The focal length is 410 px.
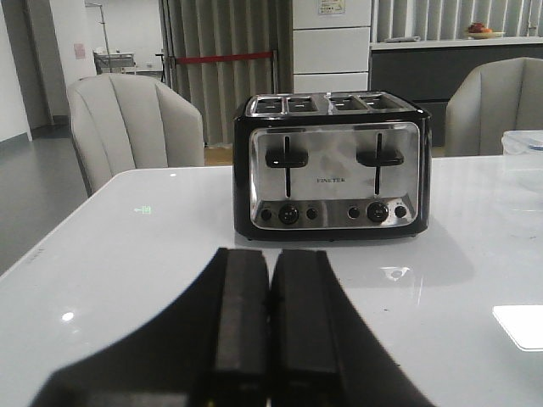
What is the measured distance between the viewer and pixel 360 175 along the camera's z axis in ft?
1.77

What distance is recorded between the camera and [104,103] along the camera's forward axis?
4.940 feet

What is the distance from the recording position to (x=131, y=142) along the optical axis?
63.73 inches

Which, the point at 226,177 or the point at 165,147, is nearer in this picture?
the point at 226,177

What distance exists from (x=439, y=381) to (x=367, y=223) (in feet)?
0.77

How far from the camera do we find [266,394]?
7.3cm

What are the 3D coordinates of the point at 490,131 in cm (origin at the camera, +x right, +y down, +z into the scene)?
(88.0, -21.2, 168.9)

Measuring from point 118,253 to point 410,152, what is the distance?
409mm

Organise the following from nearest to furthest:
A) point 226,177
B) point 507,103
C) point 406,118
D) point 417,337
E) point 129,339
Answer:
point 129,339 < point 417,337 < point 406,118 < point 226,177 < point 507,103

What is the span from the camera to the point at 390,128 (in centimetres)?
52.0

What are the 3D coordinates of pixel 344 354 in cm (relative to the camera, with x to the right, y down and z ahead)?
(1.3, 3.1, 7.5)

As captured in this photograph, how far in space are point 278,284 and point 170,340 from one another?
33 millimetres

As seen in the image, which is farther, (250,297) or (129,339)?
(250,297)

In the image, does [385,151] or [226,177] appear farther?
[226,177]

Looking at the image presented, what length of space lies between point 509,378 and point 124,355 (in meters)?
0.37

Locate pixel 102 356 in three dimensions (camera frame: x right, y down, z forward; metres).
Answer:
(-0.027, 0.027, 0.067)

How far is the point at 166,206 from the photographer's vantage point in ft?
2.38

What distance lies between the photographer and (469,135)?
1.68 m

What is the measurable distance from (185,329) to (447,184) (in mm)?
790

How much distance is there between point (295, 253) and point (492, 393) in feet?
1.00

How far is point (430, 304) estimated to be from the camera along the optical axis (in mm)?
434

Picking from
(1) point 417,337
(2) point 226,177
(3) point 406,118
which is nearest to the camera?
(1) point 417,337

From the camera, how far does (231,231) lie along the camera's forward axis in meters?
0.62
